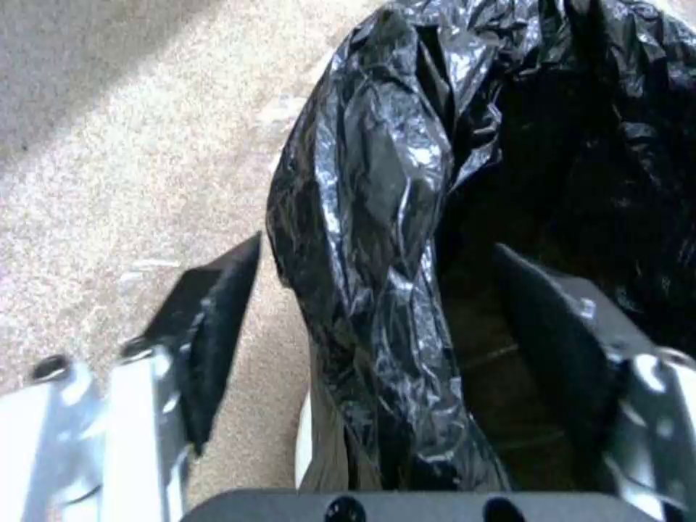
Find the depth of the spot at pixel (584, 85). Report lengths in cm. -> Approx. 16.9 centimeters
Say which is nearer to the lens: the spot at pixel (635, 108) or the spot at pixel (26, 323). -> The spot at pixel (635, 108)
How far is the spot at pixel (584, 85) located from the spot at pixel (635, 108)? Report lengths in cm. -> Approx. 2.4 centimeters
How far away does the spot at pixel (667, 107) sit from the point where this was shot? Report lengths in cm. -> Approx. 16.1 centimeters
